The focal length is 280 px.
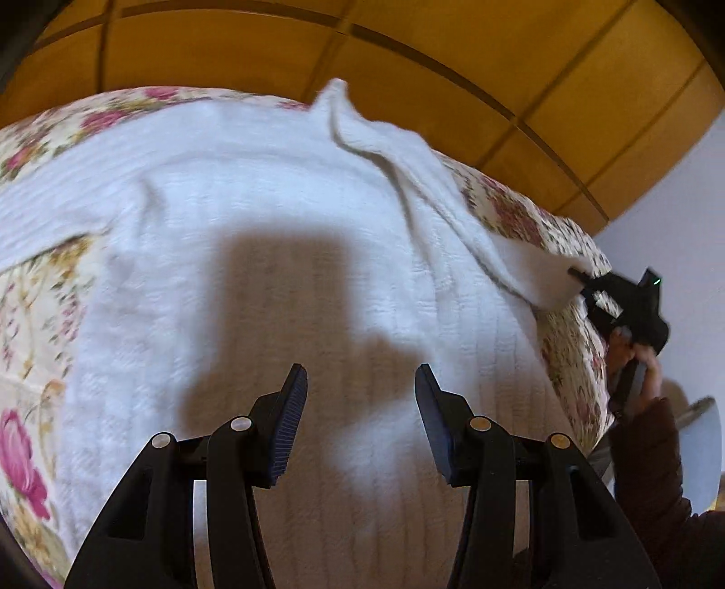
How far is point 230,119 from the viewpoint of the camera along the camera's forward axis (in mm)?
192

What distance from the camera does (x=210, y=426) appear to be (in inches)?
4.41

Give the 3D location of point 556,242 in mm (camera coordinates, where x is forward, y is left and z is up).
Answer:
(513, -438, 133)

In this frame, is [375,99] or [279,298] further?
[375,99]

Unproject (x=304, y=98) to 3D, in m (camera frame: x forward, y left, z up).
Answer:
(0.349, 0.091, 0.320)

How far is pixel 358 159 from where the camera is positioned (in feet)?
0.741

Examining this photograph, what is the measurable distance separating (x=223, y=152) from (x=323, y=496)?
0.783 ft

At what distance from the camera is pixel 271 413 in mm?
81

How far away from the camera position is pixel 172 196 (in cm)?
15.0

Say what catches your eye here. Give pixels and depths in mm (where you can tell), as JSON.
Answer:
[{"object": "white knitted sweater", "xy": [254, 217], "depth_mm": 170}, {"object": "white wall", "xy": [680, 217]}, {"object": "dark sleeve", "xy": [653, 475]}, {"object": "floral bedspread", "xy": [32, 281]}]

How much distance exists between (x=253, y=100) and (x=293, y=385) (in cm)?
37.4

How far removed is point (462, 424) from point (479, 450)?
0.039 feet

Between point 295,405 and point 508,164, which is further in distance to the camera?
point 508,164

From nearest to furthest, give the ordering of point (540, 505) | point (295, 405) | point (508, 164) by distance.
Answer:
point (540, 505), point (295, 405), point (508, 164)

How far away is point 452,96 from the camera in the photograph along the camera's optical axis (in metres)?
0.368

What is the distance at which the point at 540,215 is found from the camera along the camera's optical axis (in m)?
0.540

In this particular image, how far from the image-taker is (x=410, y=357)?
178 millimetres

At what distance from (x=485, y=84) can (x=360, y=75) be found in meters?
0.217
